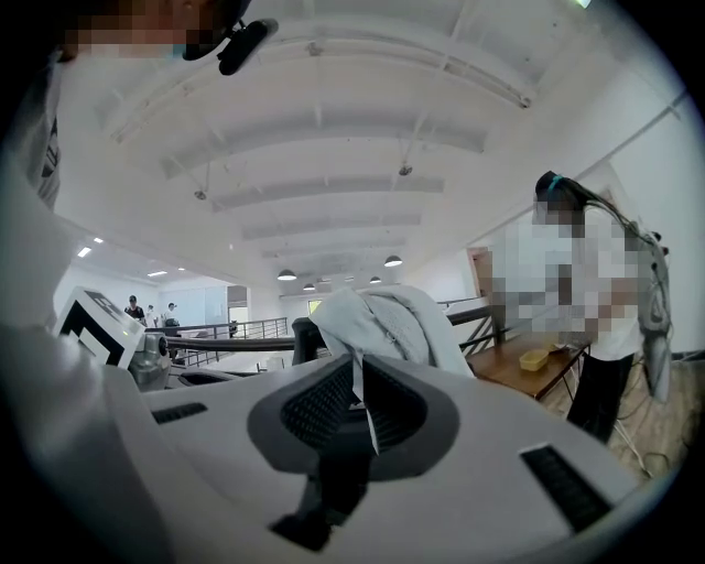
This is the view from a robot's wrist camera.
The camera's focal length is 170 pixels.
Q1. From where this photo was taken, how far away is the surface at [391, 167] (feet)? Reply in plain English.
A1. About 10.0 ft.

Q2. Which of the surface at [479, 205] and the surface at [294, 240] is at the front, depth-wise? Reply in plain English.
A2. The surface at [479, 205] sits closer.

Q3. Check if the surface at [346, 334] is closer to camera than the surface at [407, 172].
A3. Yes

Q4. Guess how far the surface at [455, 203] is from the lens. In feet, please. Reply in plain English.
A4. 11.2 ft.

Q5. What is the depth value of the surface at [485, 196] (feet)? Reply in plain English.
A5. Roughly 8.3 ft from the viewpoint.

